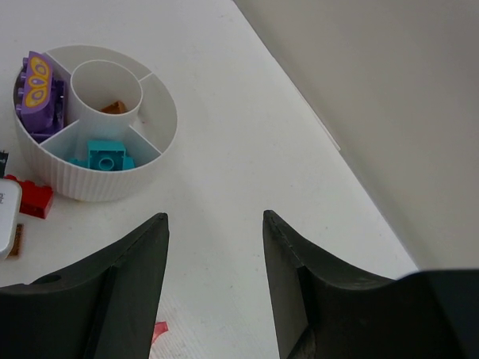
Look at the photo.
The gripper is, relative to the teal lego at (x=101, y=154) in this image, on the right.
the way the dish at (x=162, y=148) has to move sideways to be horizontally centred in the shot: right.
